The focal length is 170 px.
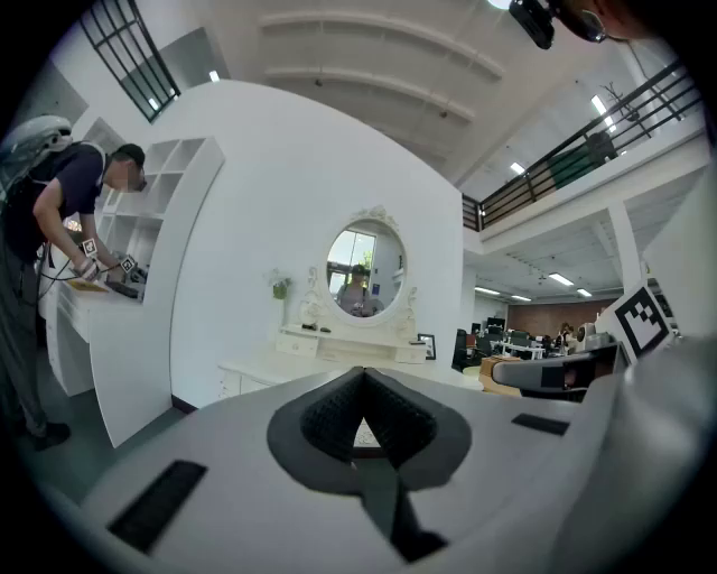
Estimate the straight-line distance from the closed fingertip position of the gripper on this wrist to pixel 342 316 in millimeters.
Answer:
777

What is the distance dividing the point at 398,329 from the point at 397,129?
4750 millimetres

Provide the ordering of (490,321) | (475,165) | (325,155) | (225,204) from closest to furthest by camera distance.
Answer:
(225,204)
(325,155)
(475,165)
(490,321)

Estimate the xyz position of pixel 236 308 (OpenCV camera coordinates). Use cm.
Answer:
(-70.4, 13.4, 83.3)

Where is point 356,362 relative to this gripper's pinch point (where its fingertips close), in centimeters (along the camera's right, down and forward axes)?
(-2.6, 28.4, 58.9)

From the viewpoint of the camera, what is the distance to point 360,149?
1.054 meters

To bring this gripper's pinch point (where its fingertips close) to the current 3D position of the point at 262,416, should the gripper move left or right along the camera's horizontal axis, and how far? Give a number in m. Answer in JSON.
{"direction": "left", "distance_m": 0.043}

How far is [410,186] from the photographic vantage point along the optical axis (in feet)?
3.549

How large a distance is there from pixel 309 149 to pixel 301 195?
0.415 m

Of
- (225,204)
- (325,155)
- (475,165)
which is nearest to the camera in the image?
(225,204)

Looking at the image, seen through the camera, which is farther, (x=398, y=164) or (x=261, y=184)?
(x=398, y=164)

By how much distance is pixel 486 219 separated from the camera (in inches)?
137.91

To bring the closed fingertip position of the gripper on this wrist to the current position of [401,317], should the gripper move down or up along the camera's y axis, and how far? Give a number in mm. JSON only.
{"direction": "down", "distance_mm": 131}

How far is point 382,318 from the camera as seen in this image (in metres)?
0.913

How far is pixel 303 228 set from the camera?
936 mm

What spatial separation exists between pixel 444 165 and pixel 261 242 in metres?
4.956

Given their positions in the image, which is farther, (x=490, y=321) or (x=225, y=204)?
(x=490, y=321)

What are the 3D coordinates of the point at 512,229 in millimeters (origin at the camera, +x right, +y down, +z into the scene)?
(2998, -1112, 2595)

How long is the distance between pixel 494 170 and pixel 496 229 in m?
1.865

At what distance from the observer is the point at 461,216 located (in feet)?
3.787

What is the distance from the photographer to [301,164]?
975 mm

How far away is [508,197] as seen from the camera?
295.2 cm

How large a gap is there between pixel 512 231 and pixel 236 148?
14.084ft

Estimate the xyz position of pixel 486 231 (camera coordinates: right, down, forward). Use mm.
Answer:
(2875, -1233, 3254)

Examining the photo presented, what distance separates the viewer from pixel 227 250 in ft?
2.792

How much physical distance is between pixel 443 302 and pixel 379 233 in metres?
0.598
